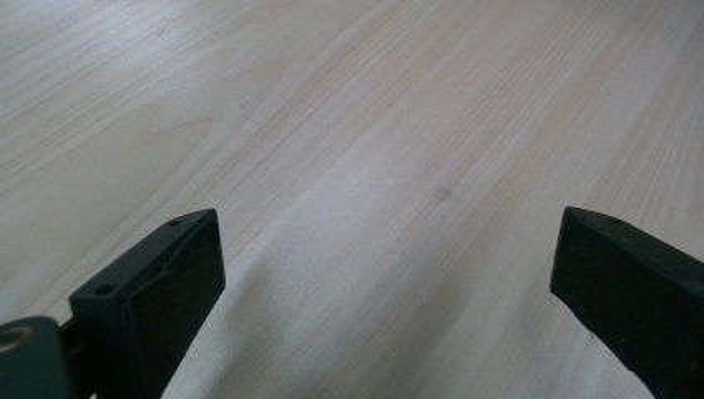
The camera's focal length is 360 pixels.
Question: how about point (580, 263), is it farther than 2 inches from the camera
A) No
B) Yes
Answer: B

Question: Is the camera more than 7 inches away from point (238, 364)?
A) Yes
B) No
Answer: B

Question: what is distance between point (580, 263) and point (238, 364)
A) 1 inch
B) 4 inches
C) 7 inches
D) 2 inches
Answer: B

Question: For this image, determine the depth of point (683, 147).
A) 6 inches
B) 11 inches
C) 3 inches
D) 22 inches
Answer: A

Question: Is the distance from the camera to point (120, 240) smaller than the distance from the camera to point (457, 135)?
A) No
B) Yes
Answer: B

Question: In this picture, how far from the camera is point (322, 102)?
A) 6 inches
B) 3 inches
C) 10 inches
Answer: A

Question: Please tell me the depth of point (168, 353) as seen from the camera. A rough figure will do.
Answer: 3 inches

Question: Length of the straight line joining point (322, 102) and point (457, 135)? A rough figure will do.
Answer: 2 inches

